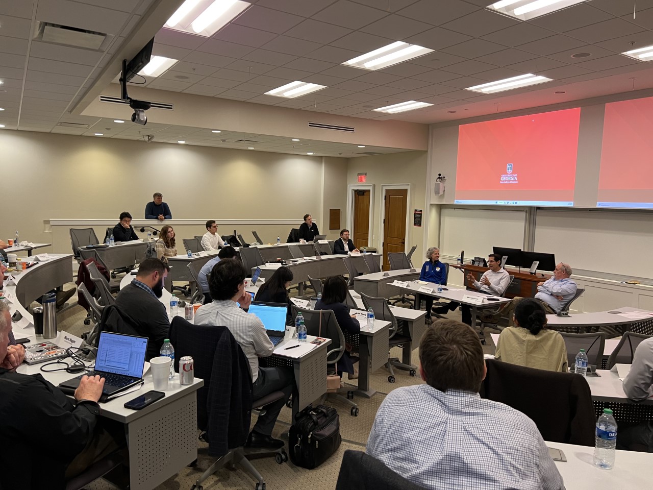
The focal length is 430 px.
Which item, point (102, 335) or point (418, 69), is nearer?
point (102, 335)

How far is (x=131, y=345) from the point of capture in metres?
2.63

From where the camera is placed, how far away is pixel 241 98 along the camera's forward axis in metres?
8.32

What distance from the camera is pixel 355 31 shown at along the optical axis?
475 cm

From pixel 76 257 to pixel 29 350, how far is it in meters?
6.21

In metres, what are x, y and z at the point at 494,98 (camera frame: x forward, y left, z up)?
(8.11, -3.13, 2.73)

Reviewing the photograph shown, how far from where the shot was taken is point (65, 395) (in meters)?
2.19

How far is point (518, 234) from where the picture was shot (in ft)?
30.9

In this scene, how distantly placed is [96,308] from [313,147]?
788cm

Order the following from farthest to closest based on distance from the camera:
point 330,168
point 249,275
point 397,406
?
1. point 330,168
2. point 249,275
3. point 397,406

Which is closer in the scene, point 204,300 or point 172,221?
point 204,300

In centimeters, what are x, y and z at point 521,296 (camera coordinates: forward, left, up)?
(786, -353, -94)

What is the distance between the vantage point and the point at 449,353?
1.55m

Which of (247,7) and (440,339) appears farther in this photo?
(247,7)

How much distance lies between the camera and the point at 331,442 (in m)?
3.31

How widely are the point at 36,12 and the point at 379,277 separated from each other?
594cm

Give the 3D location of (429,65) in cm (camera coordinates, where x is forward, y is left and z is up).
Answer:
(589, -140, 244)

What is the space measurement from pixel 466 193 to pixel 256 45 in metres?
6.66

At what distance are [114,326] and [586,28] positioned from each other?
5322 millimetres

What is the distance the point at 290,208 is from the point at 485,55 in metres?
9.15

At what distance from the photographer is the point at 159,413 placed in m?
2.40

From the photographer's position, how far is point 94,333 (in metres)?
3.48

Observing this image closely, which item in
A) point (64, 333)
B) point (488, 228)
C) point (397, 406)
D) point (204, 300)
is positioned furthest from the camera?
point (488, 228)
